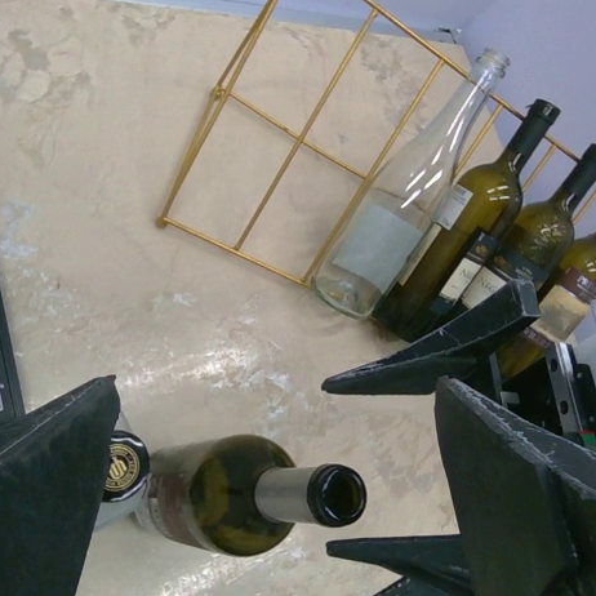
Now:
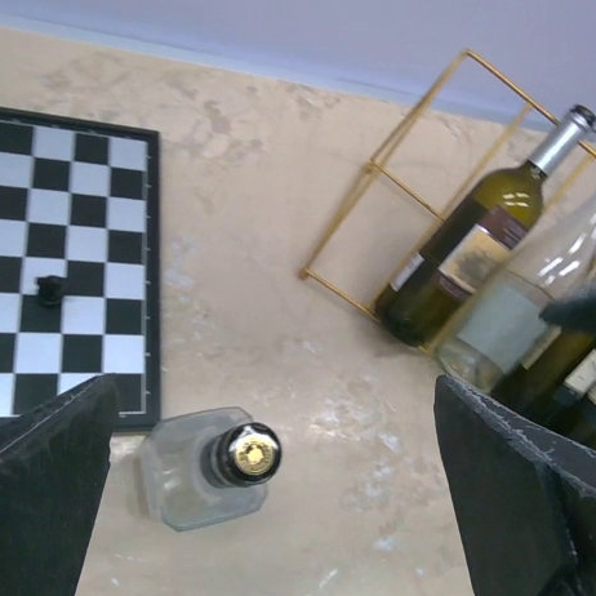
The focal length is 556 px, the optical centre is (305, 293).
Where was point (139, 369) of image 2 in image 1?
out of view
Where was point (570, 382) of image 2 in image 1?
[445, 292]
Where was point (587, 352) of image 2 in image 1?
[457, 261]
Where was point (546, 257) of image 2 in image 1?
[410, 172]
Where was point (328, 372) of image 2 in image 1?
[206, 322]
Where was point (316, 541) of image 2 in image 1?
hidden
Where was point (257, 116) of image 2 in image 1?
[78, 45]
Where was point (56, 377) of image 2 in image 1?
out of view
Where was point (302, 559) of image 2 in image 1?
hidden
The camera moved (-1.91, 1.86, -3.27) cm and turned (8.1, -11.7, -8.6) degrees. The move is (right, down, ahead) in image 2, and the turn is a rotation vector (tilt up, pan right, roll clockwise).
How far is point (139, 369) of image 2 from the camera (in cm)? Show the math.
Match in image 1: out of view, so can't triangulate
Depth: about 50.2 cm
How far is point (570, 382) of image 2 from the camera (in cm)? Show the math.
Match in image 1: (445, 292)
Lens distortion: small
With the camera's turn undone = (445, 292) rotated by (-8.1, 11.7, 8.6) degrees = (569, 406)
Disparity in y = 406 - 382 = 24 px
Pixels from centre = 406 - 293 = 113 px
Depth = (focal length * move down - pixels from centre * move ahead) / disparity = (556 * 1.86 - 113 * (-3.27)) / 24 = (1034.16 - (-369.51)) / 24 = 1403.67 / 24 = 58.5 cm
